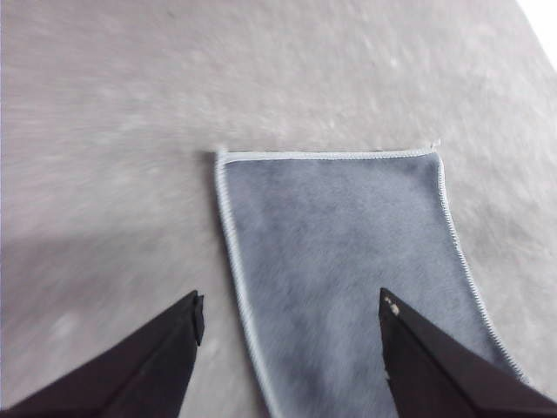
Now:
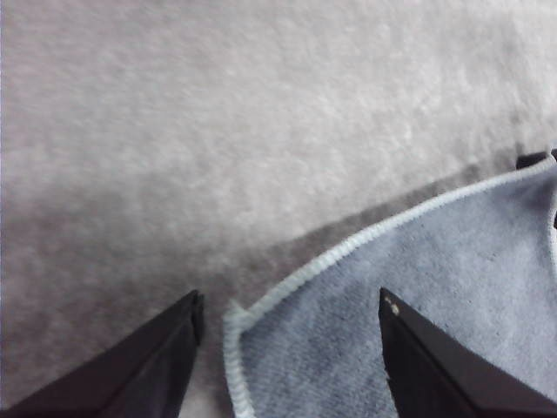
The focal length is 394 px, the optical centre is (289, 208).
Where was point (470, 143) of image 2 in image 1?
[378, 139]
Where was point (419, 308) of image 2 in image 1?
[334, 208]
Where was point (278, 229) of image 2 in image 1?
[249, 143]
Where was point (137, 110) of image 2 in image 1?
[187, 80]
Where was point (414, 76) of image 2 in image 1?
[337, 97]
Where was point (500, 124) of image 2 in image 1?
[403, 135]
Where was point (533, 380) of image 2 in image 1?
[430, 286]
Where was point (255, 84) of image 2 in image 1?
[242, 82]
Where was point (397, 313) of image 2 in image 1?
on the gripper
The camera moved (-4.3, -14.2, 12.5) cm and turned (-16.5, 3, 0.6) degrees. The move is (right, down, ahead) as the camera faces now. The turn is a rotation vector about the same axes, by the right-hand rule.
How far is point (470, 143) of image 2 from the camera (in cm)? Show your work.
Same point in image 1: (378, 139)
Lens distortion: small
Without the rotation = (378, 139) rotated by (16.5, -3, -0.6) degrees = (363, 13)
Shift in y = 13 - 143 = -130 px
Pixels from centre = 13 - 208 = -195 px
Depth = (focal length · move down - pixels from centre · move ahead) / shift = (394 · (-14.2) - (-195) · 12.5) / (-130) = (-5594.8 - (-2437.5)) / (-130) = -3157.3 / (-130) = 24.3 cm
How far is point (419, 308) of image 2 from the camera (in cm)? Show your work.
Same point in image 1: (334, 208)
Lens distortion: small
Without the rotation = (334, 208) rotated by (16.5, -3, -0.6) degrees = (314, 91)
Shift in y = 91 - 308 = -217 px
Pixels from centre = 91 - 208 = -117 px
Depth = (focal length · move down - pixels from centre · move ahead) / shift = (394 · (-14.2) - (-117) · 12.5) / (-217) = (-5594.8 - (-1462.5)) / (-217) = -4132.3 / (-217) = 19.0 cm
